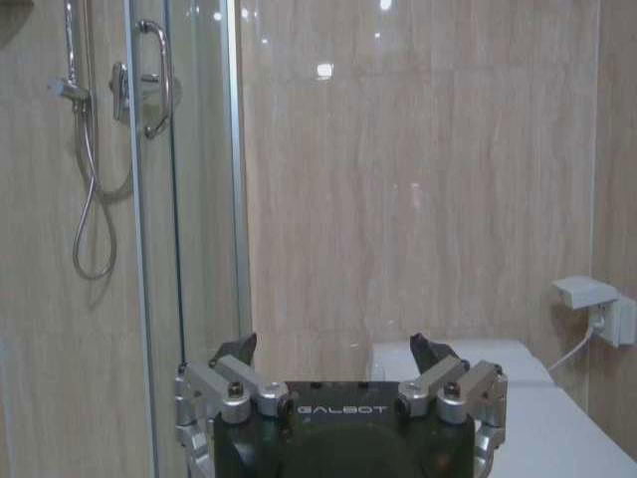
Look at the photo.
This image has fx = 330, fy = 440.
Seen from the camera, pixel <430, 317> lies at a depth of 0.987 m.
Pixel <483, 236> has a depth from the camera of 0.982 m.
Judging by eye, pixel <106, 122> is 1.041 m from the camera.
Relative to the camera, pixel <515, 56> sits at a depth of 0.957 m.
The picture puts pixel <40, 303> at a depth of 1.085 m.
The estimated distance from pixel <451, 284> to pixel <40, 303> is 1.350 m.
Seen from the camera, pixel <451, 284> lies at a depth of 0.986 m.
